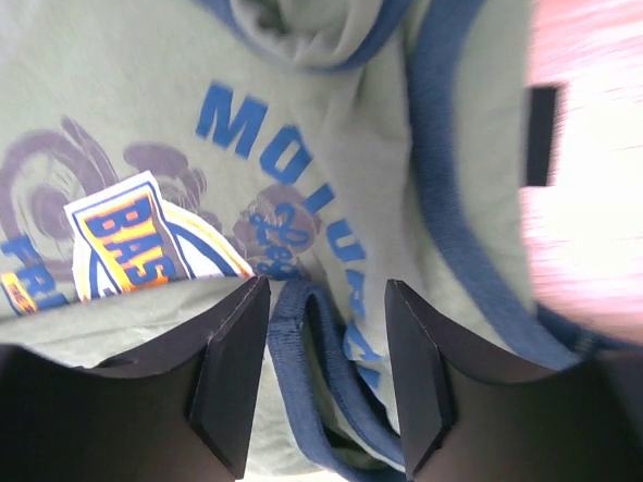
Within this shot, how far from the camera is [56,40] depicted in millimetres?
206

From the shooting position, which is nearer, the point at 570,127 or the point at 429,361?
the point at 429,361

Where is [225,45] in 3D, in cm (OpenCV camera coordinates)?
(-4.1, -8.5, 18.4)

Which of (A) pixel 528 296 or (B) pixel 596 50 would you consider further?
(A) pixel 528 296

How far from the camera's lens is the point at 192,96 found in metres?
0.197

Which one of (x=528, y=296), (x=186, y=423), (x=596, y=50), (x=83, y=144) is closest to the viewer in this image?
(x=186, y=423)

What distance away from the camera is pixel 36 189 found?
0.244 metres

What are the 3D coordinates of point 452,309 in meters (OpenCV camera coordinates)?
(0.057, 0.030, 0.184)

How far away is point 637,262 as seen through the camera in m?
0.170

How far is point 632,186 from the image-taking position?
16.1 centimetres

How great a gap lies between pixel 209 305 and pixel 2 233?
141mm

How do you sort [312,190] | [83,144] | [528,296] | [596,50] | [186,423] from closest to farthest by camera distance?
[186,423], [596,50], [528,296], [312,190], [83,144]

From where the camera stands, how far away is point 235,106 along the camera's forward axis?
0.193 metres

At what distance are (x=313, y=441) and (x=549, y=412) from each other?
0.170 m

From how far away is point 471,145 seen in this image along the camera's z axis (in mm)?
172

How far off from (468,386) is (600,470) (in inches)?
0.95

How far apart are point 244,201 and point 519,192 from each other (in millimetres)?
125

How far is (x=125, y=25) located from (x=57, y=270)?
15.4 cm

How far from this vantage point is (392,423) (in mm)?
202

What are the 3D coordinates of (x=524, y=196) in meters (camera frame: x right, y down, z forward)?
(0.084, -0.018, 0.173)

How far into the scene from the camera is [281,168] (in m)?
0.198

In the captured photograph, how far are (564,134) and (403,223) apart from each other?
71 mm
